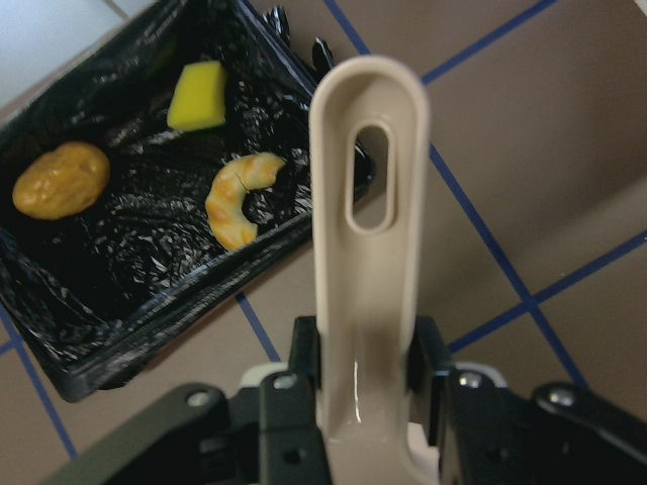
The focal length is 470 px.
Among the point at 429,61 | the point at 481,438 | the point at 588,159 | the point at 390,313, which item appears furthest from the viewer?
the point at 429,61

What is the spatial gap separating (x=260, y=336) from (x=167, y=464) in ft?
1.276

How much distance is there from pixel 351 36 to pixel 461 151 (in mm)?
166

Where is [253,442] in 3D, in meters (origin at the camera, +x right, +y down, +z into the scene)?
(-0.017, 0.046, 0.106)

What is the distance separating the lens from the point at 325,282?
14.1 centimetres

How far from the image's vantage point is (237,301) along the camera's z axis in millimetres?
481

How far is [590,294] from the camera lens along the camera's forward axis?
42.6 centimetres

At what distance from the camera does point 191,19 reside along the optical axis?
1.470 feet

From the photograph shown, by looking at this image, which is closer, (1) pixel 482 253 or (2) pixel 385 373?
(2) pixel 385 373

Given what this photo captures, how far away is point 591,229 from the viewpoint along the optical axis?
425mm

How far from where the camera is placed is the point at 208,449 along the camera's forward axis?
0.326 feet

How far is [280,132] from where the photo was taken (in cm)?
46.2

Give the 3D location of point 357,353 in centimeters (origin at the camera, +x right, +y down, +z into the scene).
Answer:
(1.0, 3.8, 15.9)

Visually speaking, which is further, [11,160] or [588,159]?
[11,160]

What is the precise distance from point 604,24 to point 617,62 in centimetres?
3.9

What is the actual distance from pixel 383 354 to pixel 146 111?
0.435 m

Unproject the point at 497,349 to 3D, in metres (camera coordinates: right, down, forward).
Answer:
(0.157, 0.101, 0.432)

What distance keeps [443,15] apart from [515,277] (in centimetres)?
26.7

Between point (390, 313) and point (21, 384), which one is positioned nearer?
point (390, 313)

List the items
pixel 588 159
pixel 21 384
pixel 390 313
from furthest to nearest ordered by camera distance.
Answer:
pixel 21 384 > pixel 588 159 > pixel 390 313

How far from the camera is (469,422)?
93 mm

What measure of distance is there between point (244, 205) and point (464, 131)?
0.743 ft

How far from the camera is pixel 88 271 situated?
1.594 feet
